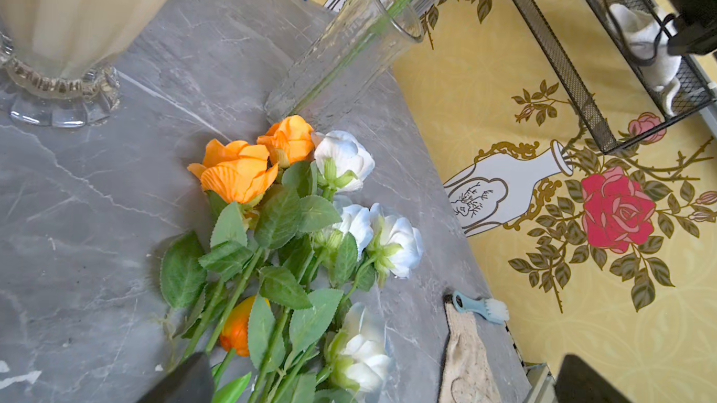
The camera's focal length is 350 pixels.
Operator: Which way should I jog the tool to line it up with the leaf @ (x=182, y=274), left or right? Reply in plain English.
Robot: Relative to my fingers, the leaf @ (x=182, y=274) is on my left.
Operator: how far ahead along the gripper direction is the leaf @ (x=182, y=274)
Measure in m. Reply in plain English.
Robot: The axial distance from the jaws to the leaf @ (x=182, y=274) is 0.150 m.
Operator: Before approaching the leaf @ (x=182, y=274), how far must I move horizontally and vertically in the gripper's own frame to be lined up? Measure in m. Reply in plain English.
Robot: Aligning the claw with the leaf @ (x=182, y=274) in gripper coordinates takes 0.153 m to the left and 0.101 m down.
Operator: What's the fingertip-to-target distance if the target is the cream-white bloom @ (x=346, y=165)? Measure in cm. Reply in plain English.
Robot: Distance from the claw tips to the cream-white bloom @ (x=346, y=165) is estimated at 29.2 cm.
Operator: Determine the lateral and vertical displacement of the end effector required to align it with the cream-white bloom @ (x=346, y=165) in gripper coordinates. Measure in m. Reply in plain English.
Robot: To center the cream-white bloom @ (x=346, y=165) on the tool axis, the gripper moves 0.034 m to the left and 0.074 m down.
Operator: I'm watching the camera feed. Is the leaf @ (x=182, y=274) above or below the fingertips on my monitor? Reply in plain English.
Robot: In the picture, the leaf @ (x=182, y=274) is above the fingertips.
